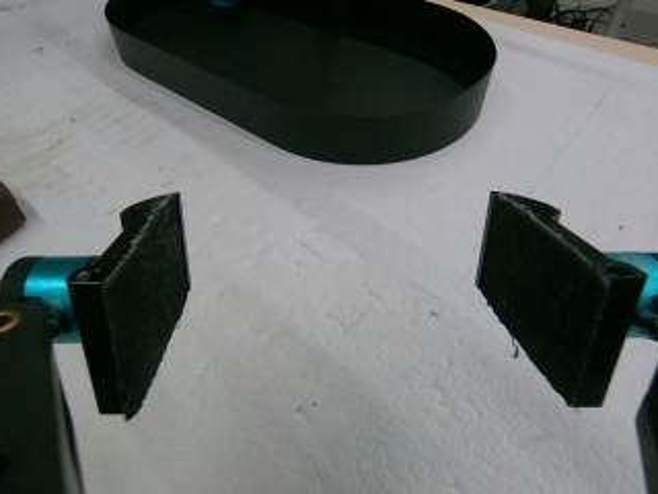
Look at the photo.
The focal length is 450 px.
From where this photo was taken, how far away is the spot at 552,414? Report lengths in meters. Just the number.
0.150
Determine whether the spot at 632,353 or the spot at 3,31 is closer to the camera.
spot at 632,353
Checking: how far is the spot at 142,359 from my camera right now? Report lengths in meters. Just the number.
0.081
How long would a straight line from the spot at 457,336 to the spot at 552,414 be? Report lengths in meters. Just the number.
0.038
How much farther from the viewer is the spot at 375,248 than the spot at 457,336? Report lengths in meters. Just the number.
0.029
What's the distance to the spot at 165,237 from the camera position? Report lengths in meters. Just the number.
0.095
